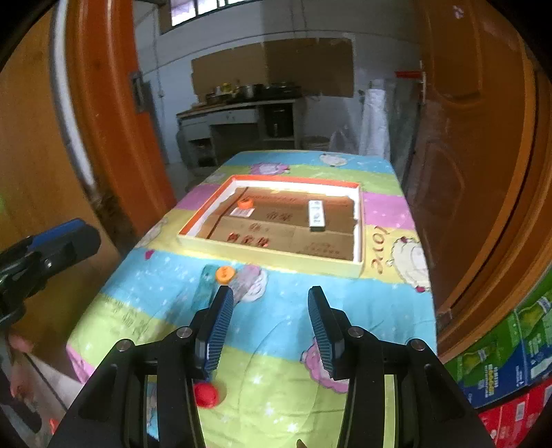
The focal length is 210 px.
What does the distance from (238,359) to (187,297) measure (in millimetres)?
124

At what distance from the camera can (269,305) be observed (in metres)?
0.265

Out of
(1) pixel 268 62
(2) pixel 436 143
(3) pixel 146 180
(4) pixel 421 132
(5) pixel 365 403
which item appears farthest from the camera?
(1) pixel 268 62

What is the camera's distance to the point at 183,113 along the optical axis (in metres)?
1.750

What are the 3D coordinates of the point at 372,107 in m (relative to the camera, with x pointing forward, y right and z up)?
(1.151, 0.693, 0.883)

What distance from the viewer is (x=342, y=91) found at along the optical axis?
1.686 metres

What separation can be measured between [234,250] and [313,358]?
0.620 feet

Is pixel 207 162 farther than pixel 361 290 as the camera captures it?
Yes

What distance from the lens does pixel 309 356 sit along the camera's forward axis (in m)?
0.208

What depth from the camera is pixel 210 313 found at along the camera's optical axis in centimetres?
9.3

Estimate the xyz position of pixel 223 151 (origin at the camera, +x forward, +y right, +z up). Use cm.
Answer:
(203.7, -50.4, 87.5)

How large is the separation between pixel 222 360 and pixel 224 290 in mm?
152

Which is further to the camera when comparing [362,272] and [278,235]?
[278,235]

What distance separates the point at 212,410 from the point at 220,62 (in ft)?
8.819

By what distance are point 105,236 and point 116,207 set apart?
0.229 feet

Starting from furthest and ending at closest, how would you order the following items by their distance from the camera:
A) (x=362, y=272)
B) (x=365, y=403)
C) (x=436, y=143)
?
(x=436, y=143), (x=362, y=272), (x=365, y=403)

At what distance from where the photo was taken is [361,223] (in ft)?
1.066

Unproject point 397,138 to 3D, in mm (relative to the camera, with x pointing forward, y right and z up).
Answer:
(1369, 1016, 788)

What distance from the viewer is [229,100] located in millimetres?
1602

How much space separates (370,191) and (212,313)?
46.6 centimetres

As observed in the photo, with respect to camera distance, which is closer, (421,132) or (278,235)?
(278,235)

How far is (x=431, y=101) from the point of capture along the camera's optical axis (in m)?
0.623

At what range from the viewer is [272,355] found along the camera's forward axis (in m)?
0.213
